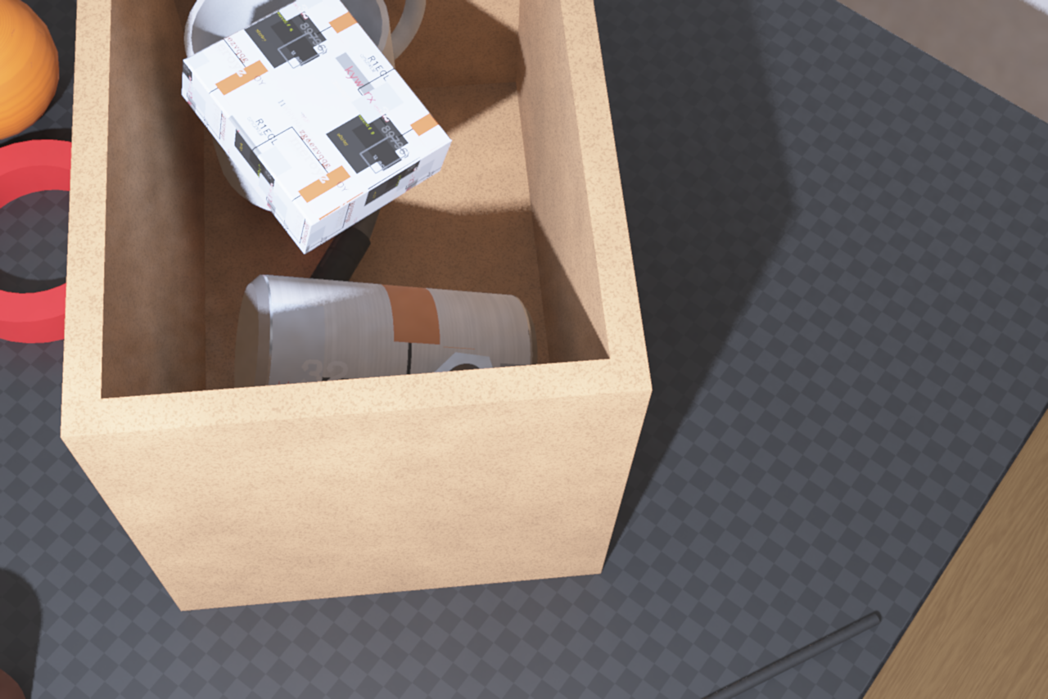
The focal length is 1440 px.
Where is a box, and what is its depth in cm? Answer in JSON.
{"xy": [314, 118], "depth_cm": 58.4}
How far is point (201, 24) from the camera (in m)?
0.66
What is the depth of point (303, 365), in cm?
58.9
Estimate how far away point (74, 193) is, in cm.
52.2
